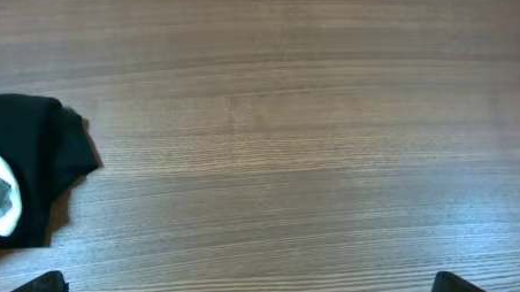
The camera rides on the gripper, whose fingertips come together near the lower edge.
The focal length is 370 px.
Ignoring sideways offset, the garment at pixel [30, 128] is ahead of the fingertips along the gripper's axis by 0.28 m.
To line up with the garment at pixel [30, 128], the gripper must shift left.
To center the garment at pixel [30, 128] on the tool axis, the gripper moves 0.23 m to the left and 0.07 m down.
